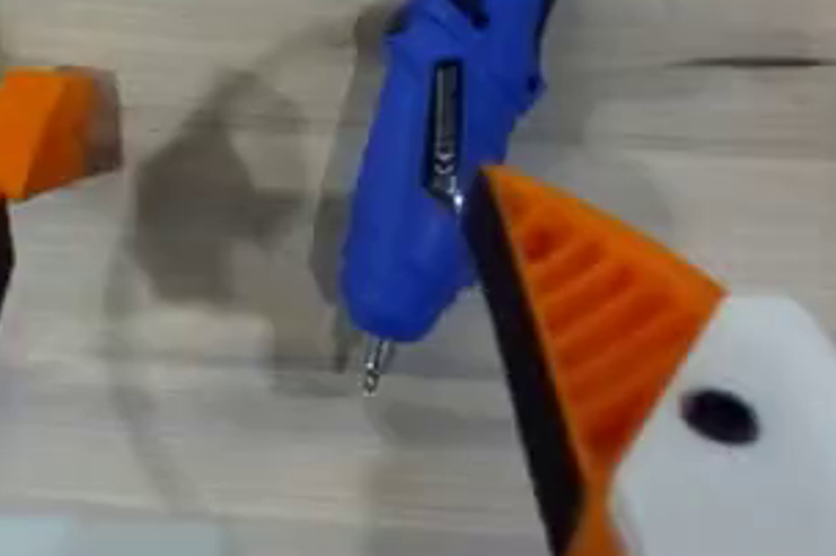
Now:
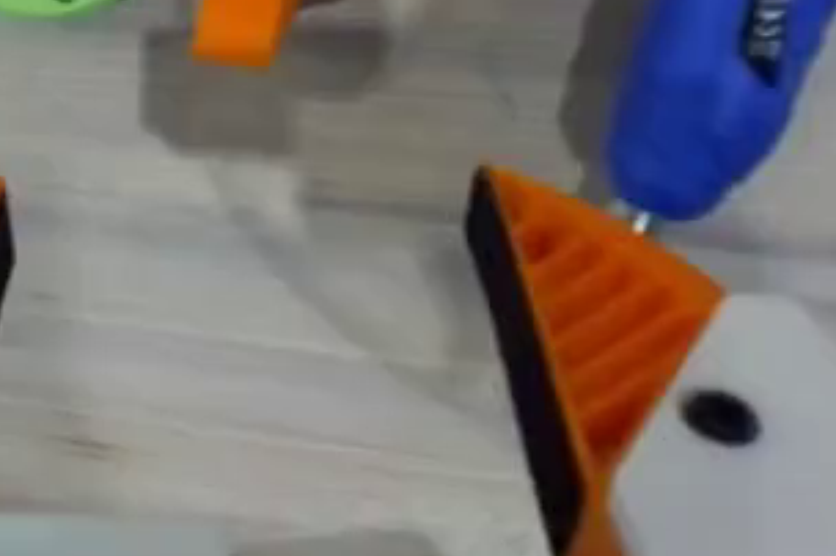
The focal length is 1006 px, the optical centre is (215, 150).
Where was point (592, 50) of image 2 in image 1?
[334, 204]
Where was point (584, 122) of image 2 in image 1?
[334, 267]
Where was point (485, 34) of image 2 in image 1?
[244, 193]
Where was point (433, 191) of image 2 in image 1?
[211, 337]
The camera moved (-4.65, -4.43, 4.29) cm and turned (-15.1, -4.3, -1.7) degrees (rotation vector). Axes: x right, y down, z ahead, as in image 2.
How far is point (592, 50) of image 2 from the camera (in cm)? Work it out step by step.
Same point in image 1: (334, 204)
Lens distortion: small
Corrected for the turn = (334, 204) rotated by (15.1, 4.3, 1.7) degrees = (417, -61)
Disparity in x = 417 - 592 = -175 px
Pixels from centre = 417 - 215 = 202 px
Depth = (focal length * move right - pixels from centre * move ahead) / disparity = (1006 * (-4.65) - 202 * 4.29) / (-175) = (-4677.9 - 866.58) / (-175) = -5544.48 / (-175) = 31.7 cm
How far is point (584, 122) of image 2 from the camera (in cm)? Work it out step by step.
Same point in image 1: (334, 267)
Lens distortion: small
Corrected for the turn = (334, 267) rotated by (15.1, 4.3, 1.7) degrees = (413, 5)
Disparity in x = 413 - 584 = -171 px
Pixels from centre = 413 - 215 = 198 px
Depth = (focal length * move right - pixels from centre * move ahead) / disparity = (1006 * (-4.65) - 198 * 4.29) / (-171) = (-4677.9 - 849.42) / (-171) = -5527.32 / (-171) = 32.3 cm
